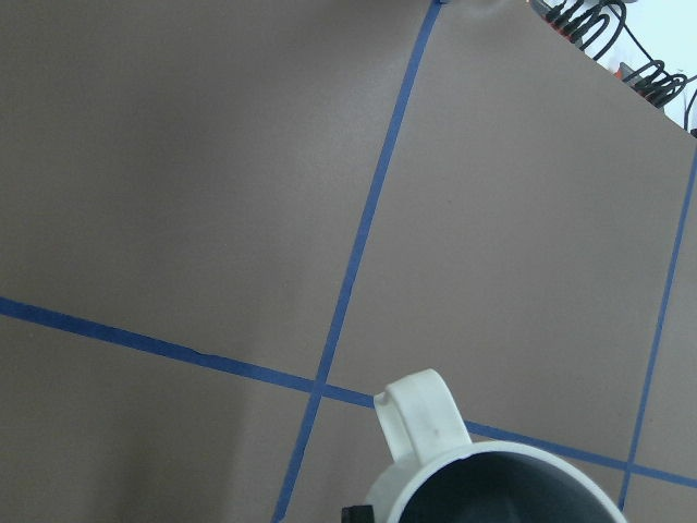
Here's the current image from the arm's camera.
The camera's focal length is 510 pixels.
Need the closer of point (x=582, y=397) and point (x=154, y=314) to the camera.
=> point (x=154, y=314)
Is the separation between point (x=277, y=313) and the camera under 30 centimeters? Yes or no?
=> no
Which one's nearer, point (x=529, y=128) or point (x=224, y=111)?
=> point (x=224, y=111)
i need the depth for point (x=92, y=458)
A rough figure will do.
=> 33 centimeters
Checking: how far is point (x=520, y=215) from my camera right now? A rough figure will do.
=> 49 centimeters
